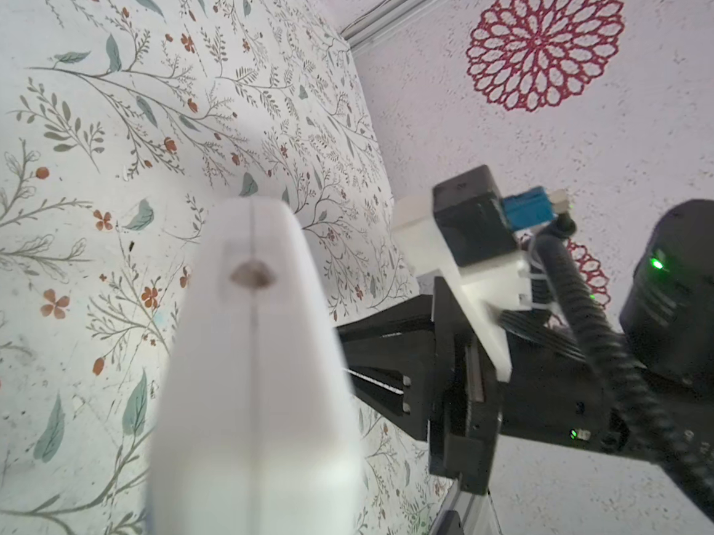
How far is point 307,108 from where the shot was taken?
520mm

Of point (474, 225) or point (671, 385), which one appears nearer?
point (474, 225)

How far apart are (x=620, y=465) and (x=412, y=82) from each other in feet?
2.14

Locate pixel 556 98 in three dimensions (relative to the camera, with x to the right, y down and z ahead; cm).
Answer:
(29.9, -25.2, 73.7)

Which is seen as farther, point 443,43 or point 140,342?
point 443,43

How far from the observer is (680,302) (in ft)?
0.64

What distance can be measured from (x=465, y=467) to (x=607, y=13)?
2.373ft

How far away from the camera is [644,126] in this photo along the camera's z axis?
69.9 centimetres

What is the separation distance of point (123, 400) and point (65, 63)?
0.608ft

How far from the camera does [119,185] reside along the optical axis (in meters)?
0.22

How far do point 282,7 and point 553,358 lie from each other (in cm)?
52.4

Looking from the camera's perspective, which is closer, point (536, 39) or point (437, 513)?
point (437, 513)

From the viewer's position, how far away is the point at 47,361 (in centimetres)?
16.1

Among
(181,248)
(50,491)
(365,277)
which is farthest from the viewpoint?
(365,277)

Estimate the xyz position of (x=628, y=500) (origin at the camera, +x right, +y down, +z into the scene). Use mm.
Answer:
(363, 304, 711)

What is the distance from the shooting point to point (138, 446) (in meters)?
0.20

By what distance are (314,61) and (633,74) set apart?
0.46 meters

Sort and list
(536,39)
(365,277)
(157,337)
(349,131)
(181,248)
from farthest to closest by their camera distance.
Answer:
(536,39) → (349,131) → (365,277) → (181,248) → (157,337)

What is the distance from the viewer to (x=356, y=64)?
33.65 inches

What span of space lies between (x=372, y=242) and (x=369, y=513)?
0.32 metres

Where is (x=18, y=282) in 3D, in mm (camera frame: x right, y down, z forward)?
(-152, 7, 157)

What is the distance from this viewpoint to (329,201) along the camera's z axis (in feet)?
1.65

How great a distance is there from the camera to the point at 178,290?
24.5cm
